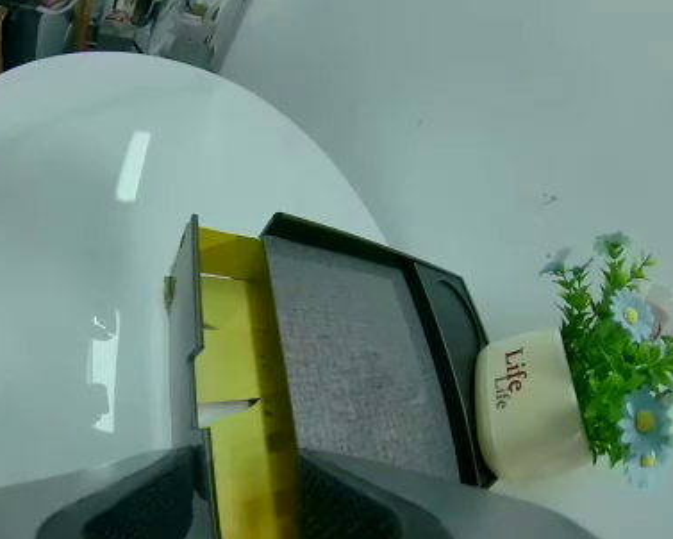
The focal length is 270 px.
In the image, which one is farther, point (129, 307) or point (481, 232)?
point (481, 232)

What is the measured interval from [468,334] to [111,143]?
0.407m

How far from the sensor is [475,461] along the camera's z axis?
0.176m

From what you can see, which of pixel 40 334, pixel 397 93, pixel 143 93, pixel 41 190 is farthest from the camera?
pixel 397 93

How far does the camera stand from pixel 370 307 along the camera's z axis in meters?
0.205

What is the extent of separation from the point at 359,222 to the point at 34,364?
1.359ft

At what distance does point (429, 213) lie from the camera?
429 mm

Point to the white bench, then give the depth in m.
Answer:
[18, 282], 0.096 m

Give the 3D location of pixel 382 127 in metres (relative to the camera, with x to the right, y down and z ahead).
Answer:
(0.099, -0.273, 0.529)

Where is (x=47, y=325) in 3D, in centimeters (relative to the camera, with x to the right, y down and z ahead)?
(-17.0, 2.7, 9.9)

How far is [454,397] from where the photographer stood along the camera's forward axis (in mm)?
204

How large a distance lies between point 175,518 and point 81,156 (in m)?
0.298

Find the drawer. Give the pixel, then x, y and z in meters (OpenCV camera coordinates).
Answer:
(245, 407), at (-0.055, 0.090, 0.152)

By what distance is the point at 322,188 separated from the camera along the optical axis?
41.0 centimetres

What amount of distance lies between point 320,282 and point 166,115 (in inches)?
12.19

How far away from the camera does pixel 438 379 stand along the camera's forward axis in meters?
0.216

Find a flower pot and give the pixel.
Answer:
(534, 407)

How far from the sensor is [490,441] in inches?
7.00

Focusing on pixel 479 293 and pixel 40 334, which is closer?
pixel 40 334

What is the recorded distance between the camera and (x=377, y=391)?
165mm

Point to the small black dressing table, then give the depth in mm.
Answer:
(365, 354), 175 mm
